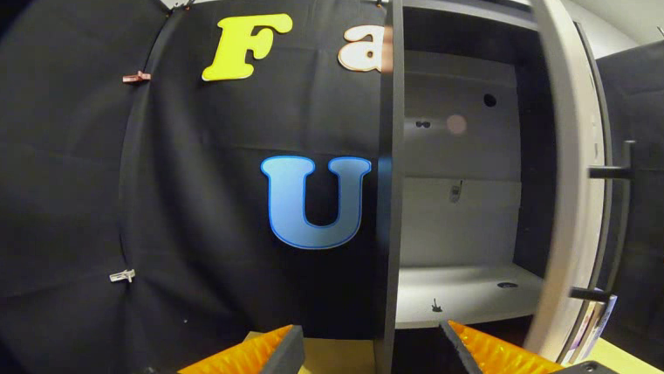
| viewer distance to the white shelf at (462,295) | 42.7 cm |
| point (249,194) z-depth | 79.3 cm |
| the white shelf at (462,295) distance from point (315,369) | 45.4 cm |
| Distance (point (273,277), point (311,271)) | 12.0 cm |
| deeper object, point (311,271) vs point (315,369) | point (311,271) |
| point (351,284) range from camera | 77.6 cm |
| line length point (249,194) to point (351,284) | 42.3 cm |
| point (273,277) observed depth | 78.4 cm |
